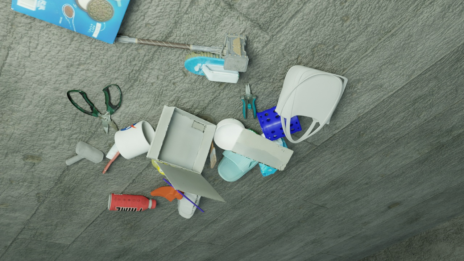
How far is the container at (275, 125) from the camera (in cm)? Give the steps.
Edges: (261, 130), (297, 117)
Actual size across the line of sight ~ 12.0 cm
Apparent size = sqrt((297 - 261)**2 + (130 - 117)**2) = 38 px
Focal length ~ 330 px
Depth = focal length * actual size / apparent size = 330 * 12.0 / 38 = 104.2 cm
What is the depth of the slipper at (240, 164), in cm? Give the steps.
Edges: (223, 151), (257, 164)
Actual size across the line of sight ~ 12.5 cm
Apparent size = sqrt((257 - 223)**2 + (164 - 151)**2) = 36 px
Depth = focal length * actual size / apparent size = 330 * 12.5 / 36 = 114.6 cm
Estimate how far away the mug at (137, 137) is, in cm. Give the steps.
Edges: (116, 147), (154, 131)
Actual size across the line of sight ~ 12.6 cm
Apparent size = sqrt((154 - 116)**2 + (147 - 131)**2) = 41 px
Depth = focal length * actual size / apparent size = 330 * 12.6 / 41 = 101.4 cm
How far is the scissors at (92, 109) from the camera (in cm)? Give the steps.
Edges: (66, 95), (122, 95)
Actual size across the line of sight ~ 15.5 cm
Apparent size = 122 - 66 = 56 px
Depth = focal length * actual size / apparent size = 330 * 15.5 / 56 = 91.3 cm
